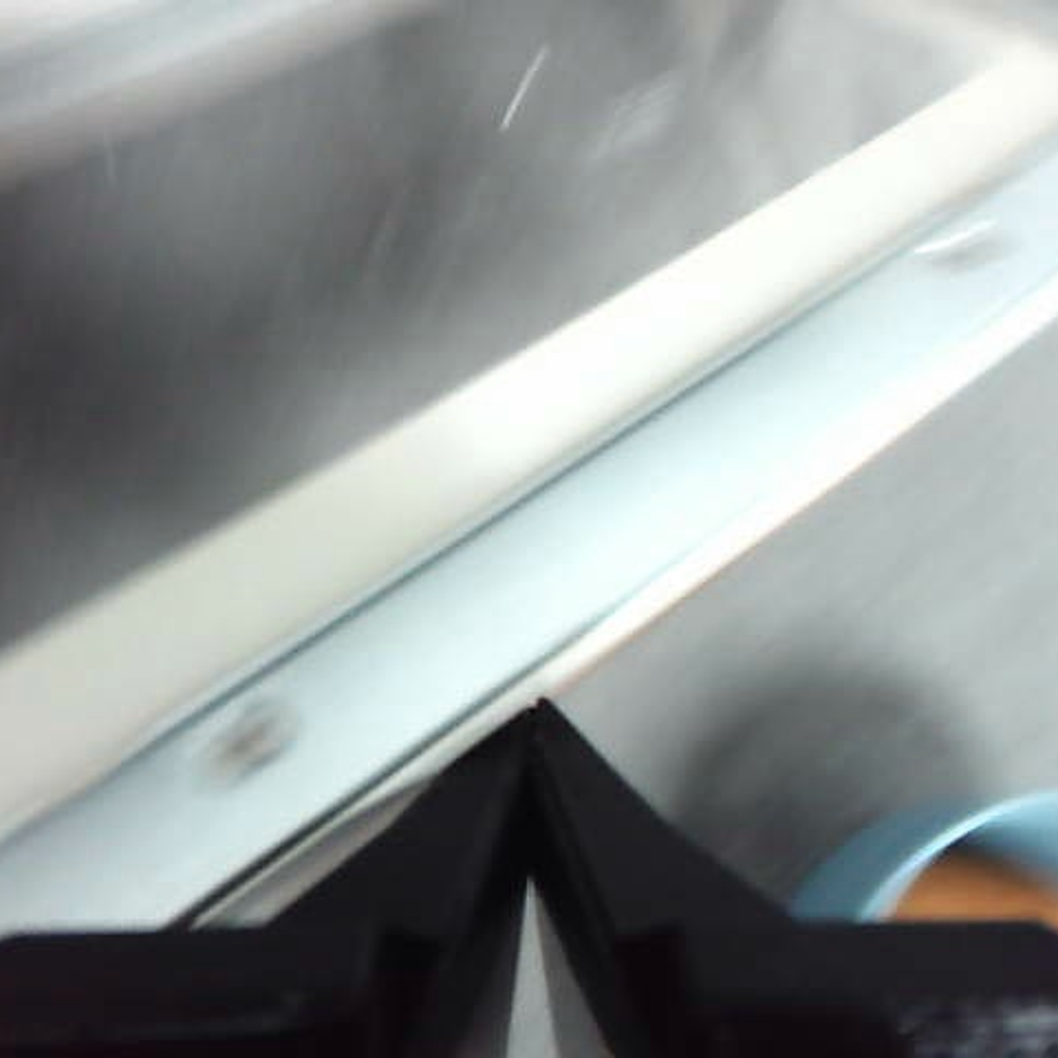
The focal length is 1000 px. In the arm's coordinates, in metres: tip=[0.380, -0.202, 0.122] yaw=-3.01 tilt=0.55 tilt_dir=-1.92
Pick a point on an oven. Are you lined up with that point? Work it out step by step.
Oven: at (468, 463)
Going straight down, the gripper lands at: (397, 715)
Error right in the image ≈ -0.005 m (measured in the arm's xy plane; from this camera angle, the point appears right of the landing spot)
Error up in the image ≈ 0.042 m
Image right, in the arm's axes = (cos(yaw), sin(yaw)) = (cos(-3.01), sin(-3.01)) = (-0.991, -0.131)
Image up, in the arm's axes = (-sin(yaw), cos(yaw)) = (0.131, -0.991)
Move = error right × image right + error up × image up = -0.005 × (-0.991, -0.131) + 0.042 × (0.131, -0.991) = (0.010, -0.041) m
Target = tip + move = (0.380, -0.202) + (0.010, -0.041) = (0.390, -0.243) m
Distance to move = √(0.010² + (-0.041)²) = 0.042 m
Lined up (within 0.02 m)? 0.042 ≥ 0.02, so no
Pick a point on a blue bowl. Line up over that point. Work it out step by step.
Blue bowl: at (1039, 847)
Going straight down, the gripper lands at: (397, 715)
Error right in the image ≈ 0.162 m
Error up in the image ≈ -0.036 m
Image right, in the arm's axes = (cos(yaw), sin(yaw)) = (cos(-3.01), sin(-3.01)) = (-0.991, -0.131)
Image up, in the arm's axes = (-sin(yaw), cos(yaw)) = (0.131, -0.991)
Move = error right × image right + error up × image up = 0.162 × (-0.991, -0.131) + (-0.036) × (0.131, -0.991) = (-0.165, 0.014) m
Target = tip + move = (0.380, -0.202) + (-0.165, 0.014) = (0.215, -0.188) m
Distance to move = √((-0.165)² + 0.014²) = 0.166 m
Lined up to begin with (within 0.02 m)? 0.166 ≥ 0.02, so no
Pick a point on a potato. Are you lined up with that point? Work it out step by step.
Potato: at (973, 889)
Going straight down, the gripper lands at: (397, 715)
Error right in the image ≈ 0.139 m
Error up in the image ≈ -0.044 m
Image right, in the arm's axes = (cos(yaw), sin(yaw)) = (cos(-3.01), sin(-3.01)) = (-0.991, -0.131)
Image up, in the arm's axes = (-sin(yaw), cos(yaw)) = (0.131, -0.991)
Move = error right × image right + error up × image up = 0.139 × (-0.991, -0.131) + (-0.044) × (0.131, -0.991) = (-0.144, 0.025) m
Target = tip + move = (0.380, -0.202) + (-0.144, 0.025) = (0.236, -0.177) m
Distance to move = √((-0.144)² + 0.025²) = 0.146 m
Lined up (within 0.02 m)? 0.146 ≥ 0.02, so no
